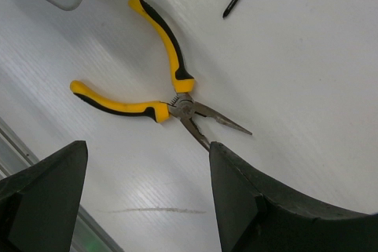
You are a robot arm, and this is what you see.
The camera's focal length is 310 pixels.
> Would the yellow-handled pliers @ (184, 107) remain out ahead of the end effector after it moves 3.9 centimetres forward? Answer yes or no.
Yes.
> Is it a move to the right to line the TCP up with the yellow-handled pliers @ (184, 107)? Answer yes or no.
Yes.
